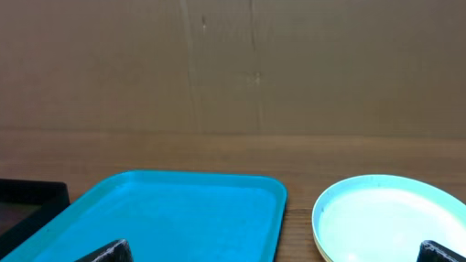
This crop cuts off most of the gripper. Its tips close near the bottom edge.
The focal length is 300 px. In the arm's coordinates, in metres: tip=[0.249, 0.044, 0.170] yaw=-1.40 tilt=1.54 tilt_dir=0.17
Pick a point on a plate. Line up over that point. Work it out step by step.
Plate: pixel (380, 212)
Where the gripper would land: below the picture
Error right in the picture ~ 0.125 m
Error up in the picture ~ 0.232 m
Picture right, in the arm's axes = (cos(yaw), sin(yaw)) = (cos(-1.40), sin(-1.40)) = (0.170, -0.985)
Picture up, in the arm's axes = (-sin(yaw), cos(yaw)) = (0.985, 0.170)
Move = error right * picture right + error up * picture up = 0.125 * (0.170, -0.985) + 0.232 * (0.985, 0.170) = (0.250, -0.084) m
Target = tip + move = (0.249, 0.044) + (0.250, -0.084) = (0.499, -0.040) m
Length of the move = sqrt(0.250**2 + (-0.084)**2) = 0.264 m
Lined up before moving (within 0.02 m)? 0.264 >= 0.02, so no
